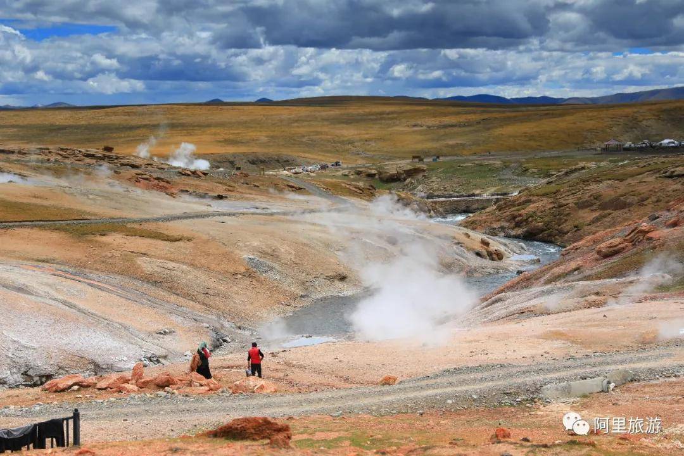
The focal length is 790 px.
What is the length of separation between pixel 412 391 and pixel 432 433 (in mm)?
5407

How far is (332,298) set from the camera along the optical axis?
56.7m

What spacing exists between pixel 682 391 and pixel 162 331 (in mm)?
25888

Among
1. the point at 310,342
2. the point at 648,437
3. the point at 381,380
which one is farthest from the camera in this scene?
the point at 310,342

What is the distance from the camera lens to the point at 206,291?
5128 cm

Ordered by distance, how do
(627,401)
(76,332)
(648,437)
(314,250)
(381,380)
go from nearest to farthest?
(648,437) < (627,401) < (381,380) < (76,332) < (314,250)

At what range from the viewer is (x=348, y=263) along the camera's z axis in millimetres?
63125

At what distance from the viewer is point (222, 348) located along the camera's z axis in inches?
1668

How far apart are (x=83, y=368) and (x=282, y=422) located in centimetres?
1441

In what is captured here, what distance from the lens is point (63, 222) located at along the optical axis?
202 ft

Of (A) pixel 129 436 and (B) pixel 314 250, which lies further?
(B) pixel 314 250

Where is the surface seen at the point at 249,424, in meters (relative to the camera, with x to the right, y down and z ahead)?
(-2.27, 4.81, 19.34)

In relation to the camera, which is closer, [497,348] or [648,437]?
[648,437]

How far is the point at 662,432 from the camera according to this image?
19.1 metres

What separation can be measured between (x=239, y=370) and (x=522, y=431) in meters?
14.1

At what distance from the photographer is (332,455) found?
60.1 ft

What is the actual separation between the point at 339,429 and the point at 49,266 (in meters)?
33.0

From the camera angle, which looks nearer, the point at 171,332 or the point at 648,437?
the point at 648,437

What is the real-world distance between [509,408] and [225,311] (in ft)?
93.3

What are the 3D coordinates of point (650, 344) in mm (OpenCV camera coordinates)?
(12017, 4533, 30875)

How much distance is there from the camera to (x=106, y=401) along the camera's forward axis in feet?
84.0

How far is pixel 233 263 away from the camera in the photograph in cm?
5706

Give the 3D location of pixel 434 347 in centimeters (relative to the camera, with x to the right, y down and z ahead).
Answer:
(407, 524, 3472)
